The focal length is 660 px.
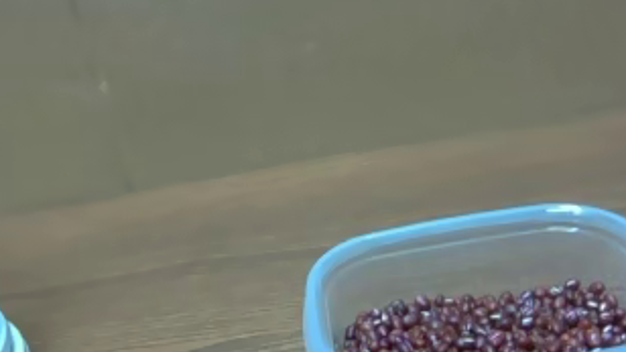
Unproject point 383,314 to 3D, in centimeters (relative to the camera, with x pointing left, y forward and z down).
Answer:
(-3.5, 34.7, 7.1)

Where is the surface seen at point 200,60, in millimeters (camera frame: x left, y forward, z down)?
(102, 586, -104)

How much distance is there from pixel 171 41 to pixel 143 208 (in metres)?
0.154

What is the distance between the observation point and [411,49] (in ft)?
1.938

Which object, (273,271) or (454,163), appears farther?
(454,163)

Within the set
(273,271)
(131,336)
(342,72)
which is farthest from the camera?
(342,72)

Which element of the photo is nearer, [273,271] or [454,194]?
[273,271]

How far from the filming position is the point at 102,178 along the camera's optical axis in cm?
63.1

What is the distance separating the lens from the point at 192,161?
0.627 meters

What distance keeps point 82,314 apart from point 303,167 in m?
0.250

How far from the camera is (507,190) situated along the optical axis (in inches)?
20.61

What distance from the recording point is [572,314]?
1.079ft

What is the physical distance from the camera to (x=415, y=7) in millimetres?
575

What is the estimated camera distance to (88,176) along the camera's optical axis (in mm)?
629

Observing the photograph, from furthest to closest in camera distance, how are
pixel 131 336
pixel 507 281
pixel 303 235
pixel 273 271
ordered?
pixel 303 235
pixel 273 271
pixel 131 336
pixel 507 281

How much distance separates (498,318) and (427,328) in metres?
0.035

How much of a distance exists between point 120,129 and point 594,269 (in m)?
0.426

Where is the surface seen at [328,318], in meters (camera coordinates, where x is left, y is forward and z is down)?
(-0.006, 0.312, 0.066)

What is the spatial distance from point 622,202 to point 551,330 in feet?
0.657

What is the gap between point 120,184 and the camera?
2.082 ft

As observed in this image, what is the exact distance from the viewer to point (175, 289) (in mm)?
470

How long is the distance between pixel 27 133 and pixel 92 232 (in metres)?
0.124
